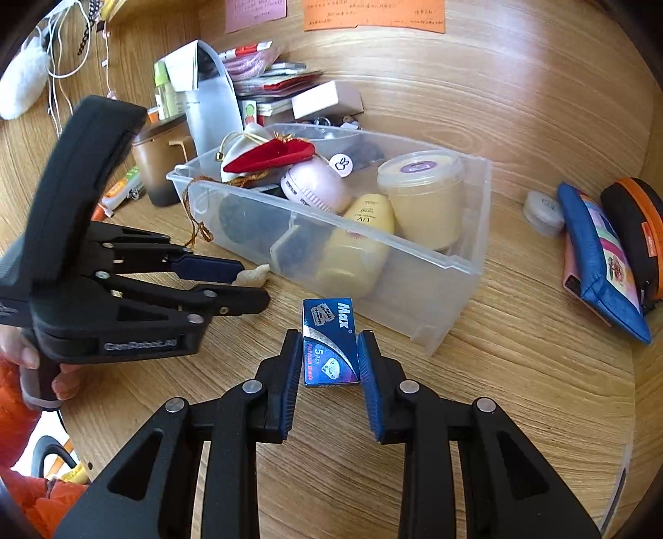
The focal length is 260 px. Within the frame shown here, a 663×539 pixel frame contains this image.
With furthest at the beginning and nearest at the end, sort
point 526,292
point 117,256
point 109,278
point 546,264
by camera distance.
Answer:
point 546,264
point 526,292
point 117,256
point 109,278

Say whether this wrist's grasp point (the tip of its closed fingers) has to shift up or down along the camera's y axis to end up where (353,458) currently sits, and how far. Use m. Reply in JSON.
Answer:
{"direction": "down", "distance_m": 0.059}

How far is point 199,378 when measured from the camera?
141 millimetres

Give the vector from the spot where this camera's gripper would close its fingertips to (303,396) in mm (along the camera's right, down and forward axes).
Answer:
(-15, 33, 5)

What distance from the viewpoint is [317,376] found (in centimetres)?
11.4

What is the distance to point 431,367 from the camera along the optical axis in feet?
0.467

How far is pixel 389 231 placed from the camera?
19.3 centimetres

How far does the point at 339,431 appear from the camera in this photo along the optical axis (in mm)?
120

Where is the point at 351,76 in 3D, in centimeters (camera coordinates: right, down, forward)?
(3.4, -28.8, 28.7)

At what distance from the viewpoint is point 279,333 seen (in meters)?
0.165

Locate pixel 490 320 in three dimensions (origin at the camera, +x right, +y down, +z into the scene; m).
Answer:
(0.122, 0.033, 0.162)

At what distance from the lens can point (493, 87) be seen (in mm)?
199

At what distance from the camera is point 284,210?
135 millimetres

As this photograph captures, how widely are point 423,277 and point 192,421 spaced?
0.108 m

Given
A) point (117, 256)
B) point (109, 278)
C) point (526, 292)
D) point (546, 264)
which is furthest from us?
point (546, 264)

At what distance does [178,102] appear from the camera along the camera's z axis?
297 millimetres

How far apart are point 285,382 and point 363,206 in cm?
16.4

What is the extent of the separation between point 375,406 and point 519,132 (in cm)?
35.0

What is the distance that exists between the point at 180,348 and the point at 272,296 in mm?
96

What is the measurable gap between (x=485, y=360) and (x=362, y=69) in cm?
37.4

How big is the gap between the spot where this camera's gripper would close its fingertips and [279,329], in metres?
0.051

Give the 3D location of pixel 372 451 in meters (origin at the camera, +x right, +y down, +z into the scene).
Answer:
(0.024, 0.093, 0.111)

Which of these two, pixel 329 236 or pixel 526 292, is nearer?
pixel 329 236

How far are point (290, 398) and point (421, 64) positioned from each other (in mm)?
372

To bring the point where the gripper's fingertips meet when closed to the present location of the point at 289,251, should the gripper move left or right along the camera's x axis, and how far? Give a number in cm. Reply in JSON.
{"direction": "left", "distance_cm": 2.6}

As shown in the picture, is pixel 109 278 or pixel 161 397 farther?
pixel 161 397

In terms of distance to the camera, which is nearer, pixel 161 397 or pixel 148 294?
pixel 148 294
